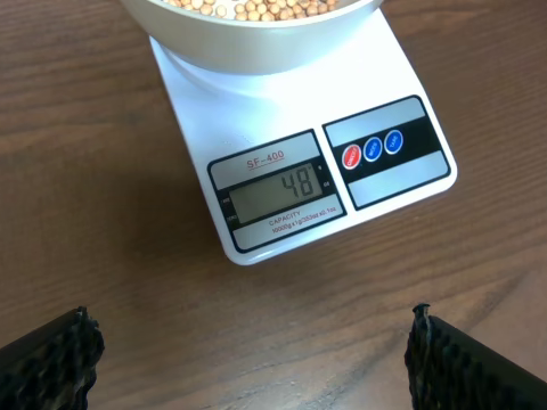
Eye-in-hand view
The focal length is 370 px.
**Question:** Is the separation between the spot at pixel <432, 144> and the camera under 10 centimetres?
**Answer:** no

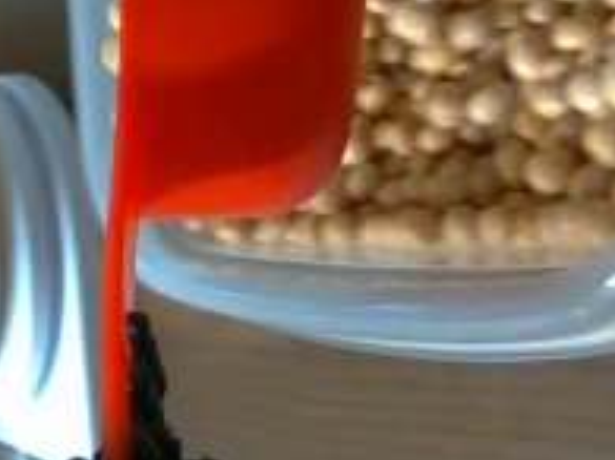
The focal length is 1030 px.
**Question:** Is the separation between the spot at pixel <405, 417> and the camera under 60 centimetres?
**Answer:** yes

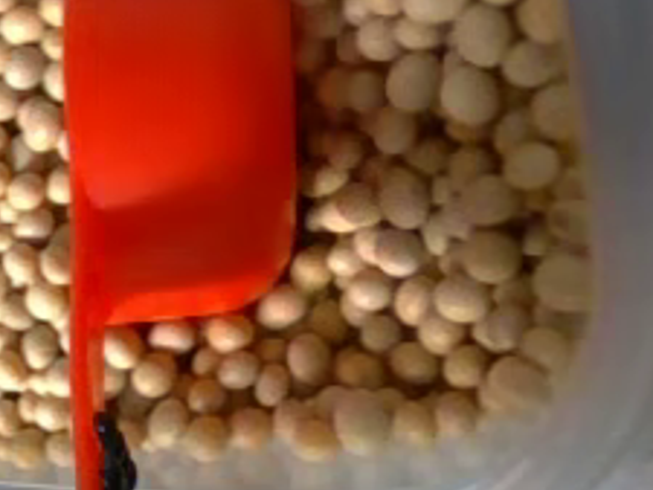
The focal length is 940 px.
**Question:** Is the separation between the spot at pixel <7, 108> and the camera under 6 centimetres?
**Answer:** no

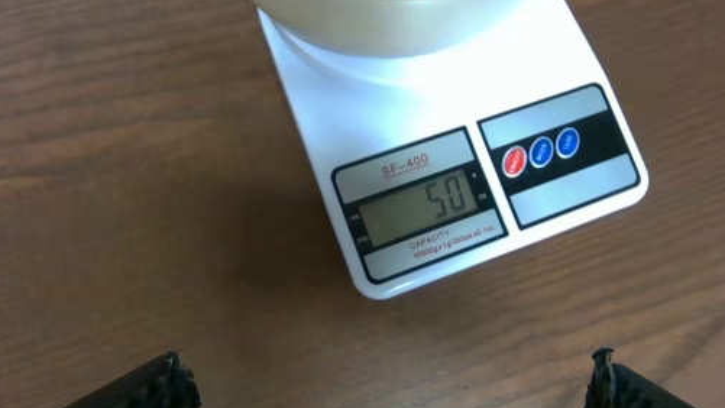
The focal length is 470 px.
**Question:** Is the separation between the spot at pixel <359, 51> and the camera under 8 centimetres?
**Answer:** no

